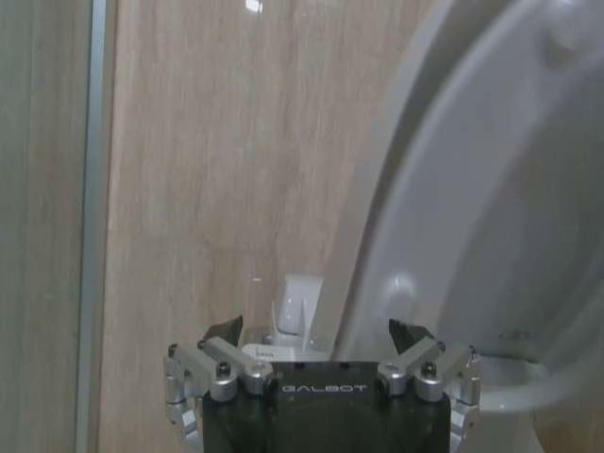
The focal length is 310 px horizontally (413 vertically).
The point at (411, 18) or the point at (49, 232): which one is farther away from the camera?
Answer:
the point at (411, 18)
I want to know how far the point at (29, 32) is from the camera.
Answer:
589 millimeters
How long would a straight line from the point at (116, 274) to the point at (179, 110) be?
Answer:
307 millimeters
Estimate depth: the point at (179, 110).
Answer:
673 millimeters
Find the distance between the point at (116, 274) and the camera.
Answer:
679 millimeters
